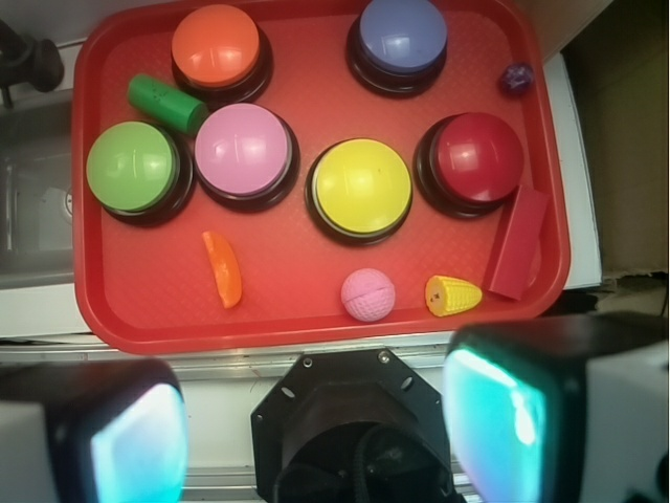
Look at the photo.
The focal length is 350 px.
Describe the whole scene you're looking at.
A red tray holds six domed buttons with dark bases, coloured orange, blue, green, pink, yellow and red. Around them are small objects, including a green cylinder, a red block, an orange curved piece, a pink textured ball, a yellow corn-like piece and a small dark purple item. A grey sink with a dark tap is partly visible on the left, and dark gripper parts with glowing blue-green areas are at the bottom.
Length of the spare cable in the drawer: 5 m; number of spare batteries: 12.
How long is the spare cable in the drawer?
The spare cable in the drawer is 5 m long.
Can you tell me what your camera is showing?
I see a tray holding several colourful domed buttons and a few small toy-like objects, with parts of a gripper at the bottom of the view.
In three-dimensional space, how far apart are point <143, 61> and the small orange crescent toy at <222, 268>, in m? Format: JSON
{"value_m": 0.205}
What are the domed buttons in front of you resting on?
A red plastic tray
